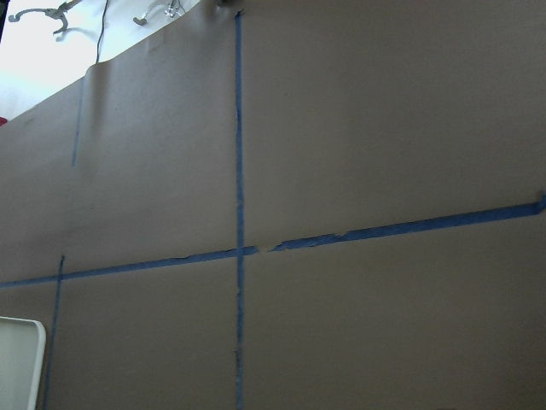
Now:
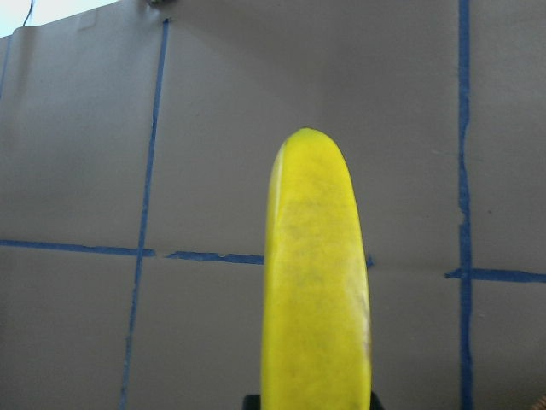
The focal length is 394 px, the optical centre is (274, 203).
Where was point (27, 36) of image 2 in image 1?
[99, 71]
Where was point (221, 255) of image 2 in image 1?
[338, 235]
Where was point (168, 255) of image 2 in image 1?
[273, 248]
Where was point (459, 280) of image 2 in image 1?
out of view
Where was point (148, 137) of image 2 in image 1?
[233, 131]
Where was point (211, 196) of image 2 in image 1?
[314, 173]
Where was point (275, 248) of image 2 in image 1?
moved
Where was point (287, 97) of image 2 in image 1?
[388, 48]
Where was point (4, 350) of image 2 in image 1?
[99, 387]
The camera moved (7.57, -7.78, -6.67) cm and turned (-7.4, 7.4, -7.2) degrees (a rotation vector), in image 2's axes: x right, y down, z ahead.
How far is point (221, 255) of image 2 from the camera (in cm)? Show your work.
Same point in image 1: (338, 235)
Lens distortion: small
Corrected for the turn = (338, 235) rotated by (7.4, -7.4, 7.2) degrees = (285, 188)
Parallax in y = 188 - 255 = -67 px
Pixels from centre = 188 - 203 = -15 px
Depth = (focal length * move down - pixels from centre * move ahead) / parallax = (394 * (-7.78) - (-15) * (-6.67)) / (-67) = (-3065.32 - 100.05) / (-67) = -3165.37 / (-67) = 47.2 cm
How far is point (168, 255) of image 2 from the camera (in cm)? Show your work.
Same point in image 1: (273, 248)
Lens distortion: small
Corrected for the turn = (273, 248) rotated by (7.4, -7.4, 7.2) degrees = (220, 193)
Parallax in y = 193 - 255 = -62 px
Pixels from centre = 193 - 203 = -10 px
Depth = (focal length * move down - pixels from centre * move ahead) / parallax = (394 * (-7.78) - (-10) * (-6.67)) / (-62) = (-3065.32 - 66.7) / (-62) = -3132.02 / (-62) = 50.5 cm
